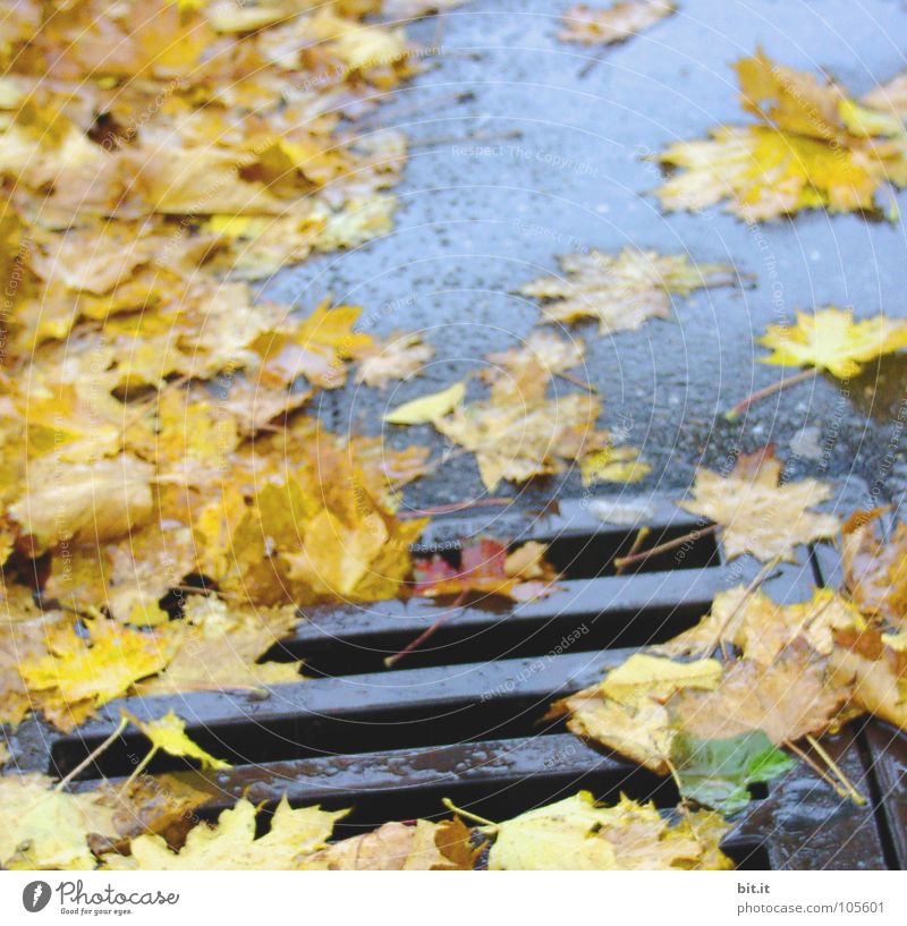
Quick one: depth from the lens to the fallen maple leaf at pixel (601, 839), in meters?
0.930 m

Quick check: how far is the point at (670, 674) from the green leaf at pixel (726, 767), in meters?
0.071 m

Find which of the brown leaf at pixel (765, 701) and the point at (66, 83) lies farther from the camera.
the point at (66, 83)

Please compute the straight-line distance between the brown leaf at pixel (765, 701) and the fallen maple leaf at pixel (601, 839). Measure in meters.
0.146 m

